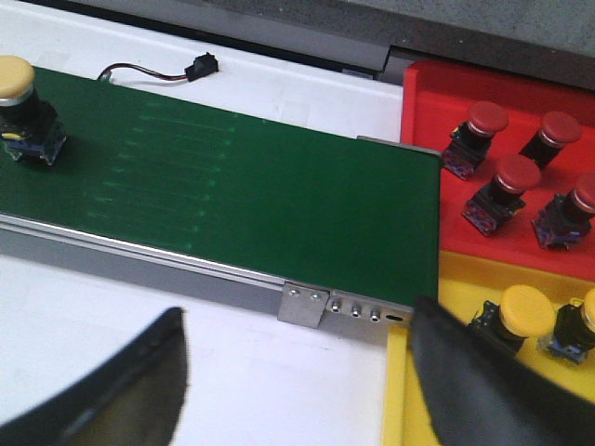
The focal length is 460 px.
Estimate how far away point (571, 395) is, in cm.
7.0
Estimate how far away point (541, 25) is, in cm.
49.3
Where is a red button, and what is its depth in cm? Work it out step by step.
Position in the image: (561, 127)
Endpoints: (541, 127), (580, 127)
Span in pixels = 580 - 541 = 39 px
Actual span: about 3.5 cm
Distance = focal length * actual span / span in pixels = 460 * 3.5 / 39 = 41.3 cm
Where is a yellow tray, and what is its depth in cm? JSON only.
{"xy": [471, 281], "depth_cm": 40.9}
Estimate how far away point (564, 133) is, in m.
0.426
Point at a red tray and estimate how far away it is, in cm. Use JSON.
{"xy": [441, 88], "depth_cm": 54.4}
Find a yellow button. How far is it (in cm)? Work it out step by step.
Position in the image: (527, 315)
Endpoints: (500, 310), (553, 310)
Span in pixels = 553 - 500 = 53 px
Actual span: about 3.6 cm
Distance = focal length * actual span / span in pixels = 460 * 3.6 / 53 = 31.2 cm
